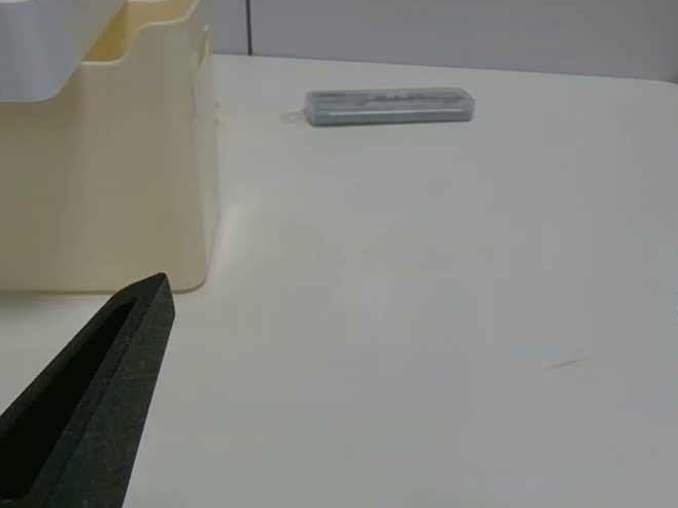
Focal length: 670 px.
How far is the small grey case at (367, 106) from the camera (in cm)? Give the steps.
Actual size ≈ 12.9 cm
Edges: (305, 109), (474, 102)
Apparent size = √((474 − 305)² + (109 − 102)²) = 169 px
Distance = focal length × actual size / apparent size = 670 × 12.9 / 169 = 51.1 cm
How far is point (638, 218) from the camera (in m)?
0.41
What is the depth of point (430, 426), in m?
0.27
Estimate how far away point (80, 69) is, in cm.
24.0
